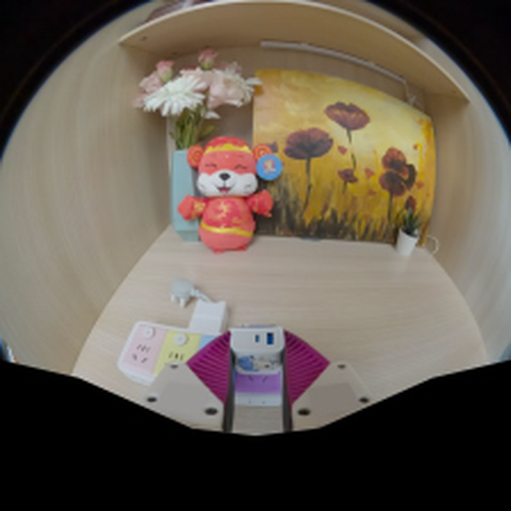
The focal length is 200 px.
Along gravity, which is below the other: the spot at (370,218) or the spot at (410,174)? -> The spot at (370,218).
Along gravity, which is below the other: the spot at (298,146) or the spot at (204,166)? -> The spot at (204,166).
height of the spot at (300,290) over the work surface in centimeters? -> 0.0 centimeters.
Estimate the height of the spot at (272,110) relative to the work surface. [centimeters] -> 28.1 centimeters.
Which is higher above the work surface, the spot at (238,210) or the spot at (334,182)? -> The spot at (334,182).
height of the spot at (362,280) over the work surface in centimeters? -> 0.0 centimeters.
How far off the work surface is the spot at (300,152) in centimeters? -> 18.9 centimeters.
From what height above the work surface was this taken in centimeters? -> 22.8 centimeters.
